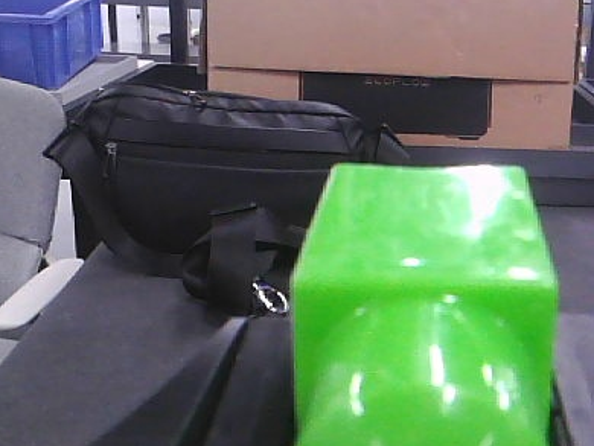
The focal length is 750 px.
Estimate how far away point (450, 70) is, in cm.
92.6
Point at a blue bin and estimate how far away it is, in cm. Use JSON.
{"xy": [15, 26], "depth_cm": 137.3}
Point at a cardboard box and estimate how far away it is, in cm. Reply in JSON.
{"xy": [389, 49], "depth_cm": 91.3}
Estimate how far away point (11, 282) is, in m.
1.113
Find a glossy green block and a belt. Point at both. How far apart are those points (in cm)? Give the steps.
Glossy green block: pixel (427, 264), depth ≈ 8.6 cm
Belt: pixel (220, 262), depth ≈ 64.0 cm
Difference in the image plane ≈ 18.1 cm
Depth difference = 64.0 − 8.6 = 55.4 cm
Total distance = √(difference in the image plane² + depth difference²) = √(18.1² + 55.4²) = 58.3 cm
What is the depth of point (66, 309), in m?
0.670
